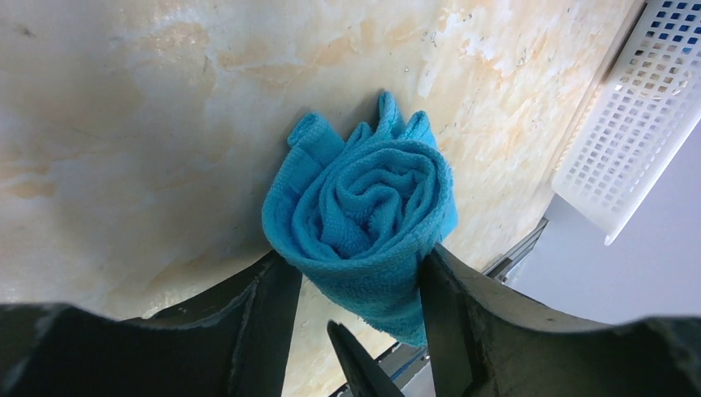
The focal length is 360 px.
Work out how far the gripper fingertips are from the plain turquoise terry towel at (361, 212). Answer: Roughly 28 mm.
